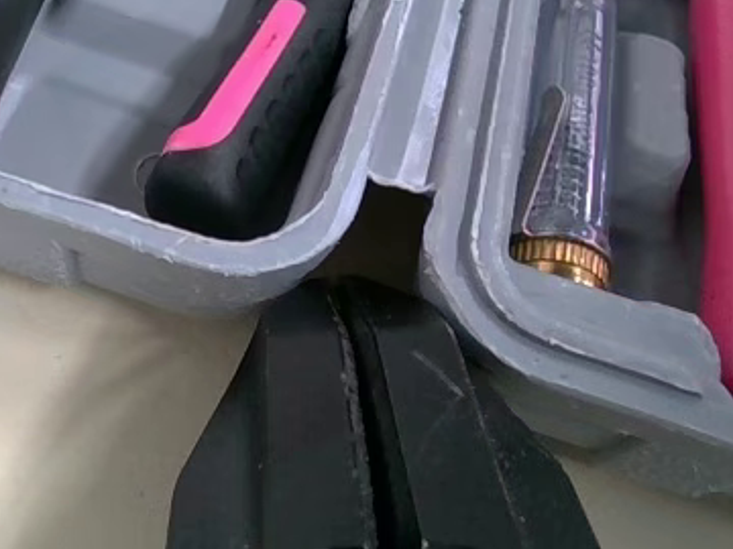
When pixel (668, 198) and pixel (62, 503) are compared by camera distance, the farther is pixel (668, 198).
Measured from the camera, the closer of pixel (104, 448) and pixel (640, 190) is pixel (104, 448).
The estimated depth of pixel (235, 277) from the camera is 76 millimeters.
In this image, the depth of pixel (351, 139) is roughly 88 millimeters.
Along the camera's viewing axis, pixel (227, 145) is 84 millimeters out.
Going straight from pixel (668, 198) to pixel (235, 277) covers 66 millimeters.
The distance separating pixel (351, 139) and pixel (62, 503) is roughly 50 millimeters.
